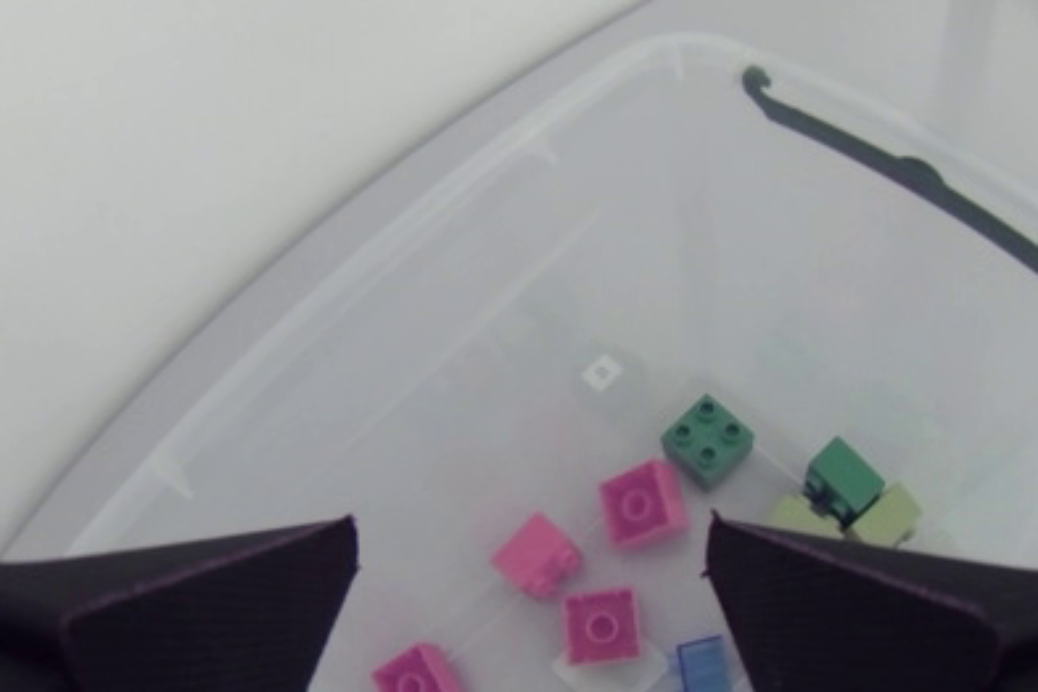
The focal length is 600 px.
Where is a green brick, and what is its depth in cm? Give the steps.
Location: (703, 439)
Opposite edges: (680, 469), (733, 417)
Size in the image = √((733 − 680)² + (469 − 417)²) = 74 px
Real size ≈ 3.4 cm
Depth = focal length × real size / size in the image = 600 × 3.4 / 74 = 27.6 cm
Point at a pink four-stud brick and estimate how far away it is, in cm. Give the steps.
Location: (540, 558)
Opposite edges: (514, 582), (563, 533)
Size in the image = √((563 − 514)² + (582 − 533)²) = 69 px
Real size ≈ 3.0 cm
Depth = focal length × real size / size in the image = 600 × 3.0 / 69 = 26.1 cm
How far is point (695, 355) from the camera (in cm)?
31.2
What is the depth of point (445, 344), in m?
0.179
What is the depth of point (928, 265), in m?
0.299
